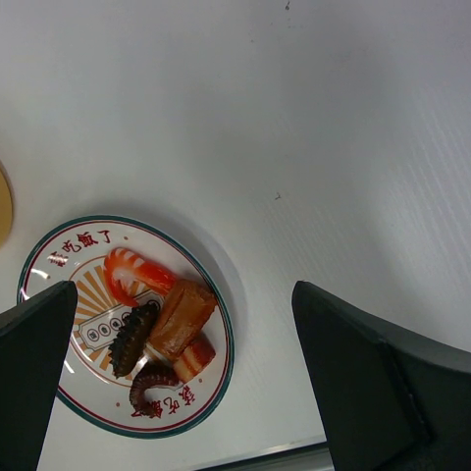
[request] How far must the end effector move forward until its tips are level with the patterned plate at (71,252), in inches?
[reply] 4.8 in.
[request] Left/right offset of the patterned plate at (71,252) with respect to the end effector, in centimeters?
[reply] 9.7 cm to the left.
